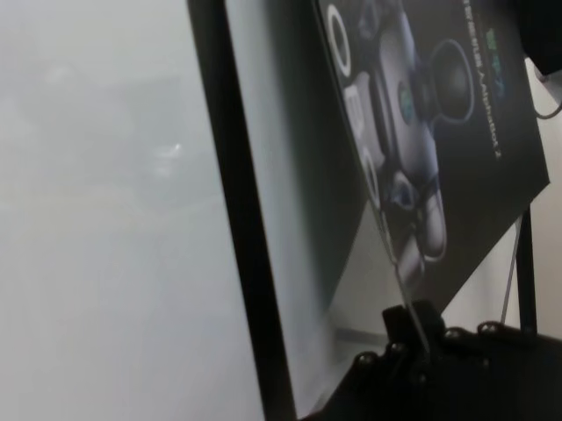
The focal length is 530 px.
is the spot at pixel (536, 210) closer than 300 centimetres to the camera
Yes
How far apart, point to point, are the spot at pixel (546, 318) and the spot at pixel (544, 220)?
approx 27 centimetres
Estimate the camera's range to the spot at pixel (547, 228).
About 146 centimetres.
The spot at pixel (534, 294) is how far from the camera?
I'd estimate 146 centimetres.
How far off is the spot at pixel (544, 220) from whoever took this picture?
I'd say 147 centimetres.
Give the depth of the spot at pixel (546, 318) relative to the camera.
I'd estimate 147 centimetres.
